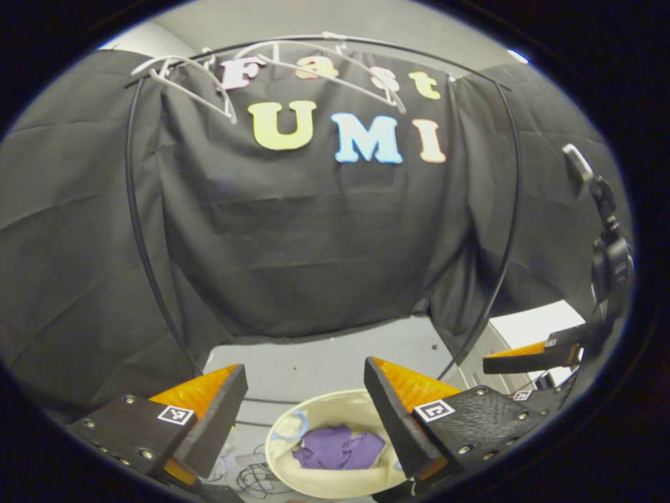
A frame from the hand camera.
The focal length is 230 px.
1. In this image, which is closer: the spot at pixel column 335, row 152 or the spot at pixel column 314, row 333? Tell me briefly.
Pretty sure it's the spot at pixel column 335, row 152.
2. distance the spot at pixel column 326, row 312 and the spot at pixel column 335, row 152
Give it in cm. Tell me briefly.
Roughly 90.7 cm in a straight line.
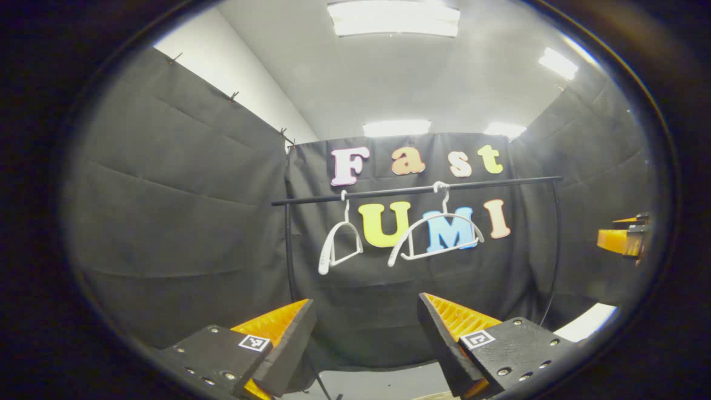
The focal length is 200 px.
3. In this image, which is closer: the spot at pixel column 266, row 328 or the spot at pixel column 502, row 144? Tell me briefly.
Pretty sure it's the spot at pixel column 266, row 328.
4. distance the spot at pixel column 386, row 273 and the spot at pixel column 206, row 286
Give it in cm. Tell me briefly.
Roughly 90.1 cm in a straight line.
